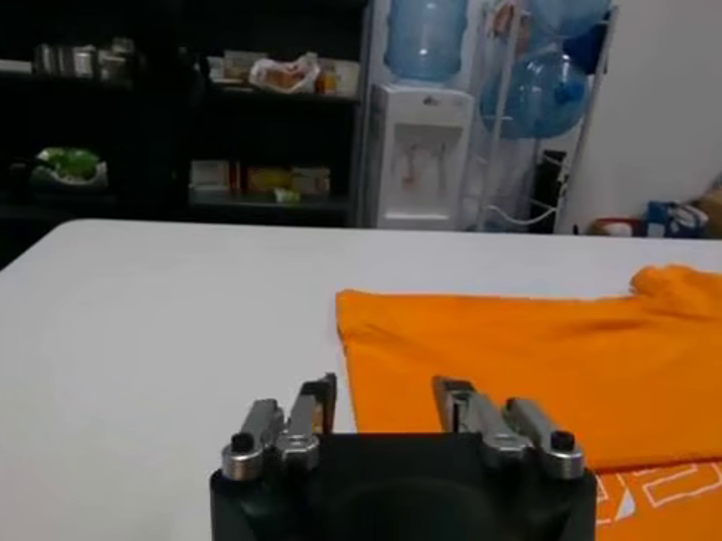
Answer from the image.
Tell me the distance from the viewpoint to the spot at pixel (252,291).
1.5 feet.

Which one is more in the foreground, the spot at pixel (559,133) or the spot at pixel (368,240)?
The spot at pixel (368,240).

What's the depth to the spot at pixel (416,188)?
5.6 feet.

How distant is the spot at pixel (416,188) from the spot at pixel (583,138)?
2.0 feet.

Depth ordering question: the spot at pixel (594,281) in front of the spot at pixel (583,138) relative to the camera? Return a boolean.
True

